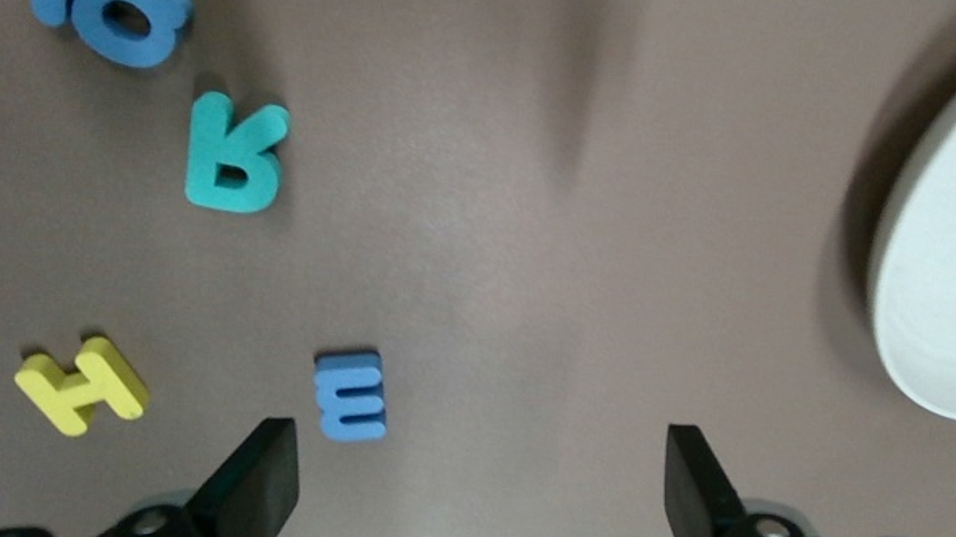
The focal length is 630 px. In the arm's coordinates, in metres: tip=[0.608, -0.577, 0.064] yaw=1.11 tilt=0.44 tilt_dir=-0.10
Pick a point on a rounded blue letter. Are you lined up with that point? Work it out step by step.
Rounded blue letter: at (110, 10)
Going straight down, the gripper lands at: (460, 294)
Error right in the picture ≈ -0.085 m
Error up in the picture ≈ 0.104 m
Picture right, in the arm's axes = (cos(yaw), sin(yaw)) = (cos(1.11), sin(1.11)) = (0.445, 0.896)
Picture up, in the arm's axes = (-sin(yaw), cos(yaw)) = (-0.896, 0.445)
Move = error right × picture right + error up × picture up = -0.085 × (0.445, 0.896) + 0.104 × (-0.896, 0.445) = (-0.131, -0.030) m
Goal = tip + move = (0.608, -0.577) + (-0.131, -0.030) = (0.477, -0.607) m
Length of the move = √((-0.131)² + (-0.030)²) = 0.134 m
Lined up (within 0.02 m)? 0.134 ≥ 0.02, so no
